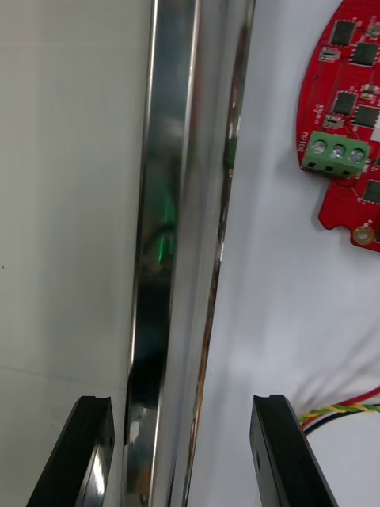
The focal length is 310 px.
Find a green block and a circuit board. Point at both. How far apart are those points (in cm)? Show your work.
Green block: pixel (321, 152), depth ~ 8.4 cm
Circuit board: pixel (338, 120), depth ~ 9.3 cm
Gap in the image plane ~ 1.5 cm
Depth gap = 9.3 - 8.4 = 0.9 cm
Straight-line distance = sqrt(gap in the image plane**2 + depth gap**2) = sqrt(1.5**2 + 0.9**2) = 1.7 cm
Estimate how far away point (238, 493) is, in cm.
13.5
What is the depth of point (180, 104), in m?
0.07
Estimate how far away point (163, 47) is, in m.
0.07
